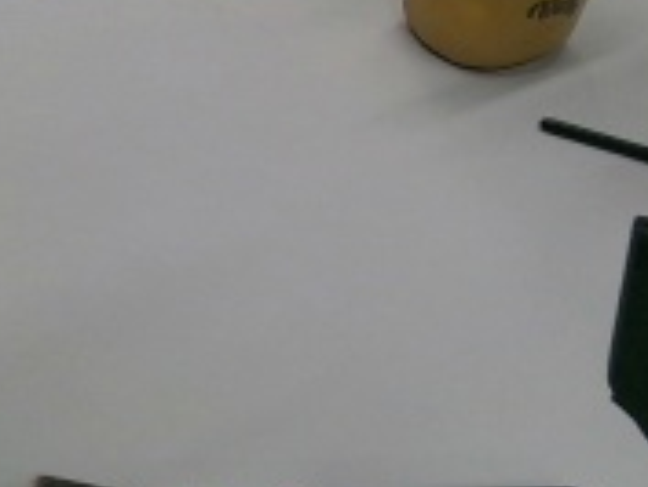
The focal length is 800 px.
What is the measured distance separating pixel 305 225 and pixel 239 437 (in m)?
0.094

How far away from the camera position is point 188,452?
0.742 ft

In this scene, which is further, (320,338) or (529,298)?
(529,298)

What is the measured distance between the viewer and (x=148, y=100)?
34.2 centimetres

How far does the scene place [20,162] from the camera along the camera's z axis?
0.300 m

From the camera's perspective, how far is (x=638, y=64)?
16.24 inches

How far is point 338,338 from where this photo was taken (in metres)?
0.264

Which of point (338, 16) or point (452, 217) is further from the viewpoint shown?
point (338, 16)

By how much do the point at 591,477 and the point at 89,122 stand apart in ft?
0.738

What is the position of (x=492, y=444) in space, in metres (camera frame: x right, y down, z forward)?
(0.047, 0.058, 0.245)

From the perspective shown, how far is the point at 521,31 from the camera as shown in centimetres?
37.5

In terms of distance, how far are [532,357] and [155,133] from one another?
168 mm

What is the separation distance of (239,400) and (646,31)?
0.316 m

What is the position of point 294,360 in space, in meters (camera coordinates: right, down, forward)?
(-0.010, 0.037, 0.255)

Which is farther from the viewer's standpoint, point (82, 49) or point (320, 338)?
point (82, 49)

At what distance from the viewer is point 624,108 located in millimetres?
383

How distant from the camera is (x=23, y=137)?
0.313 metres

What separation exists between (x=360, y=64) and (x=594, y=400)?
191 mm

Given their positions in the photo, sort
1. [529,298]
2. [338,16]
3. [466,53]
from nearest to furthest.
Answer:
[529,298]
[466,53]
[338,16]

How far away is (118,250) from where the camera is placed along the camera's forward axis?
0.276 meters

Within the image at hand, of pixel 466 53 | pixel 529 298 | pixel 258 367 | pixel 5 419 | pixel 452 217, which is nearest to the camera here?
pixel 5 419

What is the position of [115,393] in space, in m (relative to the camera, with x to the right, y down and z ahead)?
(-0.063, 0.045, 0.235)

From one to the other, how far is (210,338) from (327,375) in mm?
39
